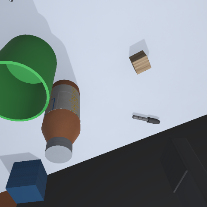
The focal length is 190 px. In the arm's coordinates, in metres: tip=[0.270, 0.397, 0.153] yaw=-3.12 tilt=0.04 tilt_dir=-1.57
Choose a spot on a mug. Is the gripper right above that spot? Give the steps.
Mug: at (17, 82)
Spot straight below the gripper: (78, 39)
Gap right in the image ≈ -0.093 m
Gap up in the image ≈ -0.060 m
Image right, in the arm's axes = (cos(yaw), sin(yaw)) = (cos(-3.12), sin(-3.12)) = (-1.000, -0.022)
Image up, in the arm's axes = (-sin(yaw), cos(yaw)) = (0.022, -1.000)
Move = gap right * image right + gap up * image up = -0.093 * (-1.000, -0.022) + (-0.060) * (0.022, -1.000) = (0.092, 0.062) m
Target = tip + move = (0.270, 0.397) + (0.092, 0.062) = (0.362, 0.459) m
Distance to move = sqrt(0.092^2 + 0.062^2) = 0.111 m
Lined up (within 0.02 m)? 0.111 >= 0.02, so no
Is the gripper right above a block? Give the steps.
Block: at (140, 62)
Spot straight below the gripper: (78, 39)
Gap right in the image ≈ 0.085 m
Gap up in the image ≈ -0.026 m
Image right, in the arm's axes = (cos(yaw), sin(yaw)) = (cos(-3.12), sin(-3.12)) = (-1.000, -0.022)
Image up, in the arm's axes = (-sin(yaw), cos(yaw)) = (0.022, -1.000)
Move = gap right * image right + gap up * image up = 0.085 * (-1.000, -0.022) + (-0.026) * (0.022, -1.000) = (-0.086, 0.024) m
Target = tip + move = (0.270, 0.397) + (-0.086, 0.024) = (0.184, 0.421) m
Distance to move = sqrt((-0.086)^2 + 0.024^2) = 0.089 m
Lined up (within 0.02 m)? 0.089 >= 0.02, so no
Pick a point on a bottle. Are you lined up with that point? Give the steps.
Bottle: at (62, 121)
Spot straight below the gripper: (78, 39)
Gap right in the image ≈ -0.020 m
Gap up in the image ≈ -0.067 m
Image right, in the arm's axes = (cos(yaw), sin(yaw)) = (cos(-3.12), sin(-3.12)) = (-1.000, -0.022)
Image up, in the arm's axes = (-sin(yaw), cos(yaw)) = (0.022, -1.000)
Move = gap right * image right + gap up * image up = -0.020 * (-1.000, -0.022) + (-0.067) * (0.022, -1.000) = (0.019, 0.067) m
Target = tip + move = (0.270, 0.397) + (0.019, 0.067) = (0.289, 0.464) m
Distance to move = sqrt(0.019^2 + 0.067^2) = 0.070 m
Lined up (within 0.02 m)? 0.070 >= 0.02, so no
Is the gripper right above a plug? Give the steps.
Plug: at (147, 119)
Spot straight below the gripper: (78, 39)
Gap right in the image ≈ 0.124 m
Gap up in the image ≈ -0.143 m
Image right, in the arm's axes = (cos(yaw), sin(yaw)) = (cos(-3.12), sin(-3.12)) = (-1.000, -0.022)
Image up, in the arm's axes = (-sin(yaw), cos(yaw)) = (0.022, -1.000)
Move = gap right * image right + gap up * image up = 0.124 * (-1.000, -0.022) + (-0.143) * (0.022, -1.000) = (-0.127, 0.140) m
Target = tip + move = (0.270, 0.397) + (-0.127, 0.140) = (0.143, 0.537) m
Distance to move = sqrt((-0.127)^2 + 0.140^2) = 0.189 m
Lined up (within 0.02 m)? 0.189 >= 0.02, so no
